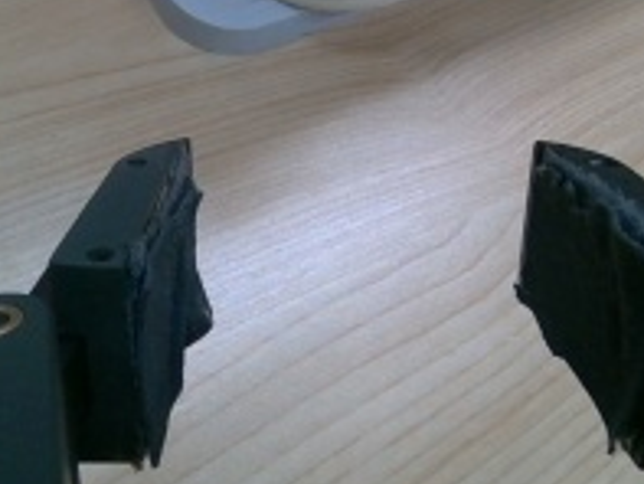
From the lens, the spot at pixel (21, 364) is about 65 millimeters away.
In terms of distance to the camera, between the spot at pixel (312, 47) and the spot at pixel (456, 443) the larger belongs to the spot at pixel (312, 47).
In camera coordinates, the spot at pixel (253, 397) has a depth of 176 millimeters.
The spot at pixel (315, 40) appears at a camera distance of 225 millimeters.
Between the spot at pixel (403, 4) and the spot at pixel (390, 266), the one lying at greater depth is the spot at pixel (403, 4).
